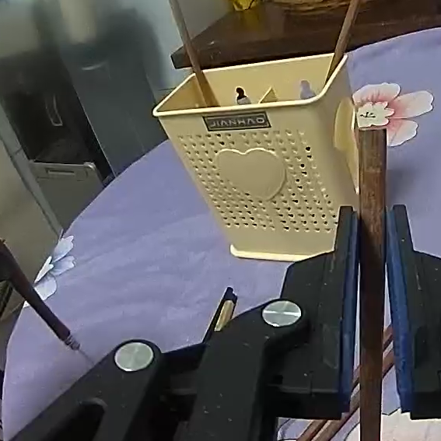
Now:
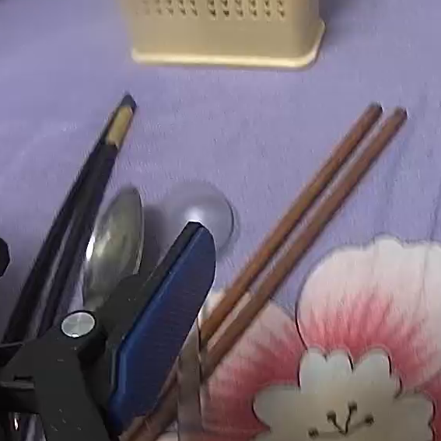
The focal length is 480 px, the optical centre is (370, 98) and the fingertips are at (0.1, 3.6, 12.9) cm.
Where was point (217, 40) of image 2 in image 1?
[293, 244]
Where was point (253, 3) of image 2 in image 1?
[315, 222]
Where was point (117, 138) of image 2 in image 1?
[224, 326]
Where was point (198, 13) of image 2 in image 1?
[275, 227]
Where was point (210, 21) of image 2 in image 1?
[285, 232]
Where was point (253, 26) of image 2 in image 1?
[318, 235]
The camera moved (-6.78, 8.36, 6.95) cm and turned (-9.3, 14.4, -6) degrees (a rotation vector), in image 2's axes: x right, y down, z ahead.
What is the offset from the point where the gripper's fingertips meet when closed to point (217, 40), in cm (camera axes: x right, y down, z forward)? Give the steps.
In image 1: (293, 244)
Lens distortion: too large to triangulate
Depth by eye: about 28.9 cm
Right of the camera: about -9.6 cm
Down from the camera: about -3.7 cm
Offset = (right, down, depth) - fingertips = (-9.6, -3.7, 28.9) - (0.1, 3.6, 12.9) = (-9.7, -7.3, 16.0) cm
Between the fingers? no
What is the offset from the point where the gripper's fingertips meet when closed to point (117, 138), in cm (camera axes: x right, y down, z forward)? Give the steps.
In image 1: (224, 326)
Lens distortion: too large to triangulate
Depth by eye: about 23.7 cm
Right of the camera: about -13.9 cm
Down from the camera: about 2.2 cm
Offset = (right, down, depth) - fingertips = (-13.9, 2.2, 23.7) - (0.1, 3.6, 12.9) = (-14.0, -1.4, 10.8) cm
Between the fingers? no
